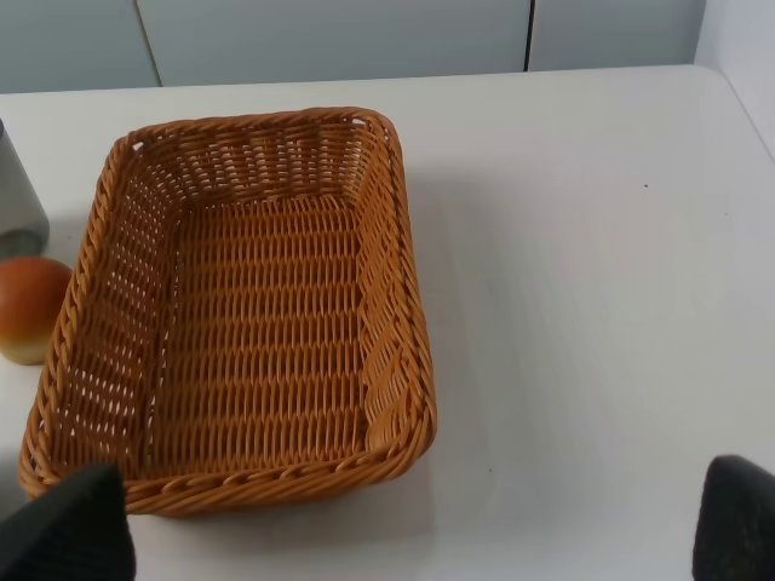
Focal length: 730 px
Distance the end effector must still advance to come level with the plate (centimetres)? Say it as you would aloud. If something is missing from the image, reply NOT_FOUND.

NOT_FOUND

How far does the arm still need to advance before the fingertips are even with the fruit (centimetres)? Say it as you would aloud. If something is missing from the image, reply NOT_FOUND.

Thirty-one centimetres

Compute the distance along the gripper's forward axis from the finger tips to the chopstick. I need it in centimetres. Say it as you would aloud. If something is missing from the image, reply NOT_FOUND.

NOT_FOUND

